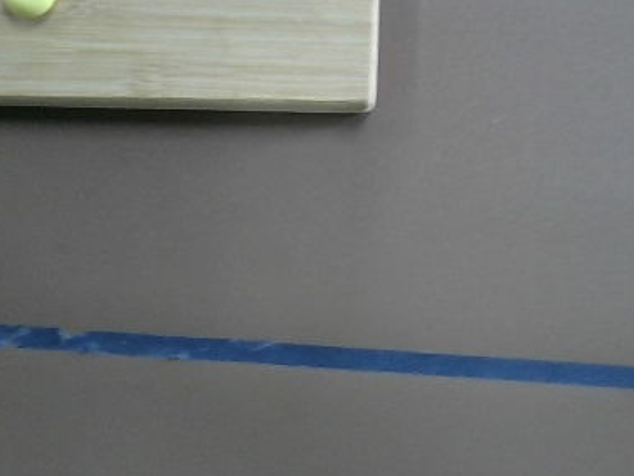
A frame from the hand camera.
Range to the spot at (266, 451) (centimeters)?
34.0 cm
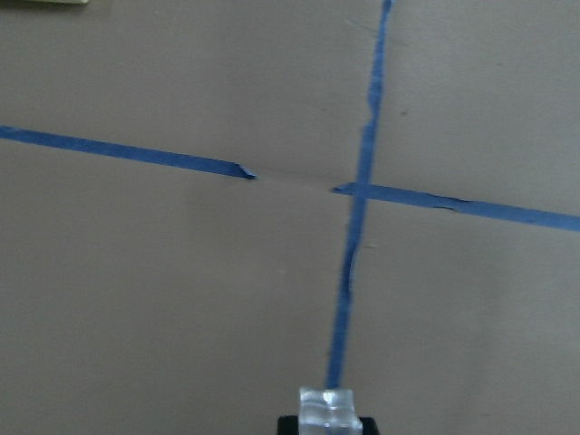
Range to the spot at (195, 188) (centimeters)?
29.8 cm
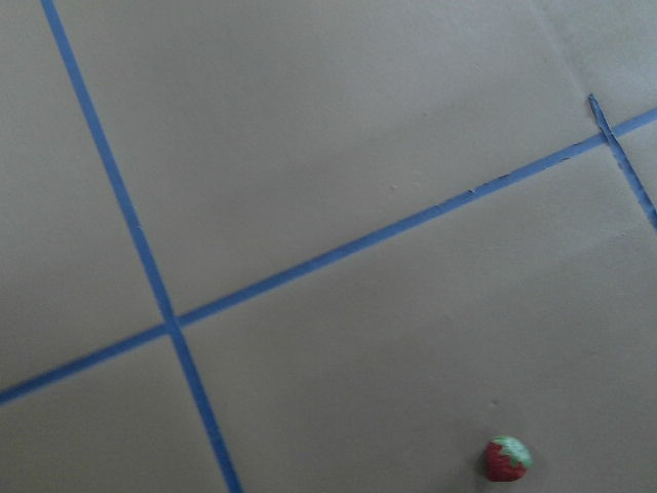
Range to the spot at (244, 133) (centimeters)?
40.5 cm
